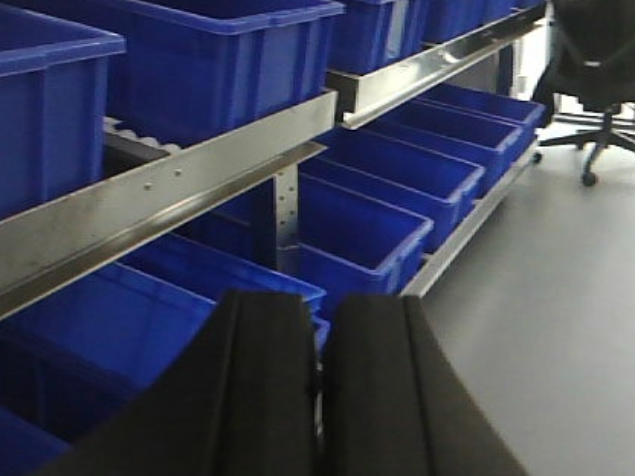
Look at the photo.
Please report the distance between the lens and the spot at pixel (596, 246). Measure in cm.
244.1

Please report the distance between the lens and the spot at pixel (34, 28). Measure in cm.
77.4

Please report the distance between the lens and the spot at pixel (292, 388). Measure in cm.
9.5

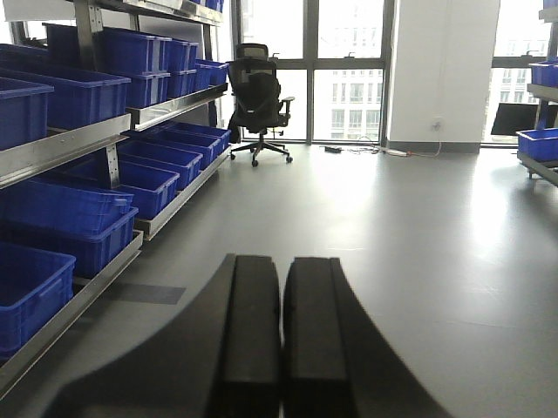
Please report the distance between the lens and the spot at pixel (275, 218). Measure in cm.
261.4

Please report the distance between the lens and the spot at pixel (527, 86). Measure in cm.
313.5

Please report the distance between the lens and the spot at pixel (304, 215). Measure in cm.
264.6

